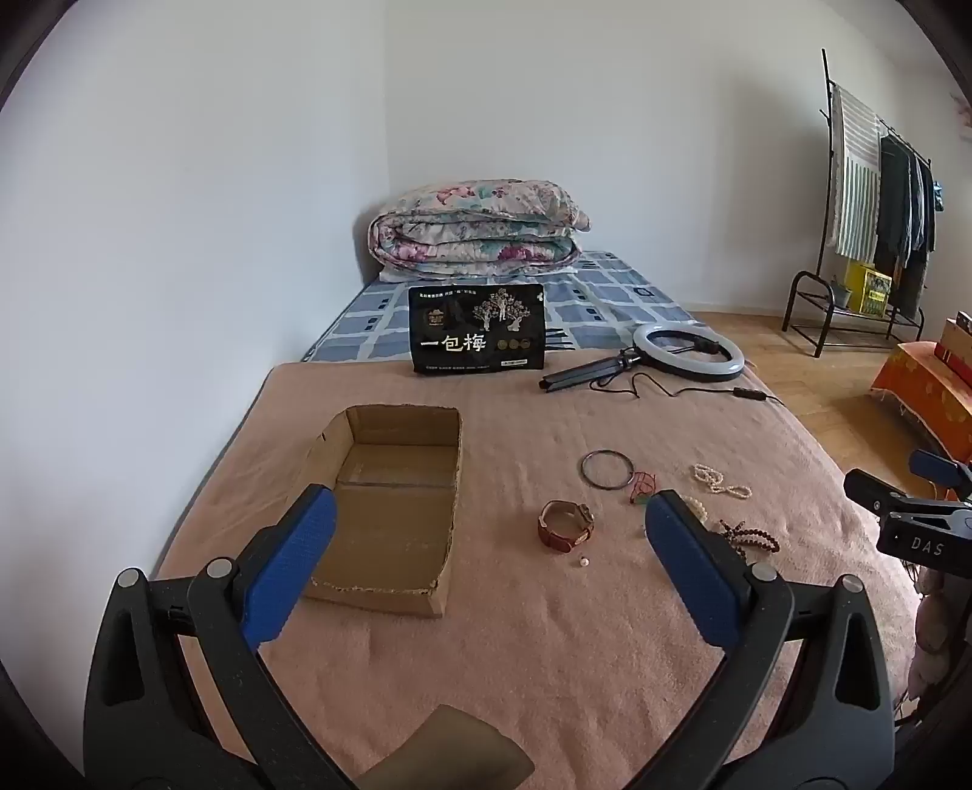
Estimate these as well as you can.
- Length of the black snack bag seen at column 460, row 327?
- 236 mm
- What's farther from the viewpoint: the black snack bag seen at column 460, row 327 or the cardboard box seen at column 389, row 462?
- The black snack bag
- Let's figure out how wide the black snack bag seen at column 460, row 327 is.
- 149 mm
